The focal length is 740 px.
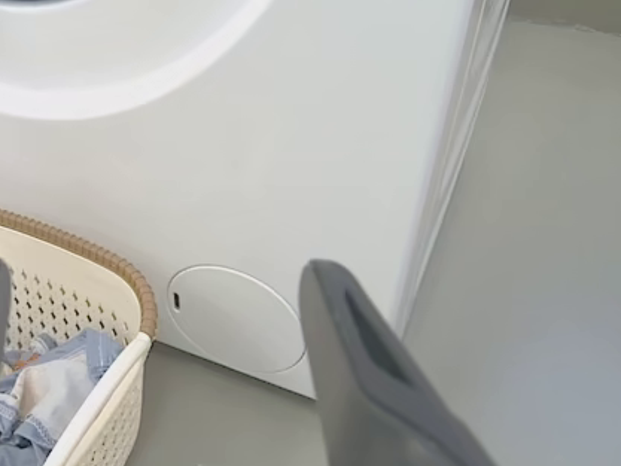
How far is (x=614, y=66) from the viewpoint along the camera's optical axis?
39.00 inches

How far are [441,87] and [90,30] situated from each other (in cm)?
20.2

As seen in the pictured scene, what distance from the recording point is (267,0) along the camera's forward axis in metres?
0.353

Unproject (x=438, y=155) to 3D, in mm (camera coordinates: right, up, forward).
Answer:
(60, 38, 385)

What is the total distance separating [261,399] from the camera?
0.561m

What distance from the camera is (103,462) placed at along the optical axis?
1.386 ft

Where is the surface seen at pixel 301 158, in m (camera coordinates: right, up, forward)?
(-0.006, 0.040, 0.408)

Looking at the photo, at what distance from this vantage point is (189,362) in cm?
57.6

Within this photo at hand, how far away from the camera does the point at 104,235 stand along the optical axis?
0.507m

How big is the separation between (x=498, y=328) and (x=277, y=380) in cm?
19.7

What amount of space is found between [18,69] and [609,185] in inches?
23.23

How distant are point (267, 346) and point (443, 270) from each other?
8.50 inches

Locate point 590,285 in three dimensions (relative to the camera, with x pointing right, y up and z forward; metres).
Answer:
(0.224, -0.041, 0.694)

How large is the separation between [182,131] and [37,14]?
0.383ft

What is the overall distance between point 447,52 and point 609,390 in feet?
1.180

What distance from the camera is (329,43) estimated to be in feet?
1.175

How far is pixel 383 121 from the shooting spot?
1.236ft

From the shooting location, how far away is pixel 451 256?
70.1cm
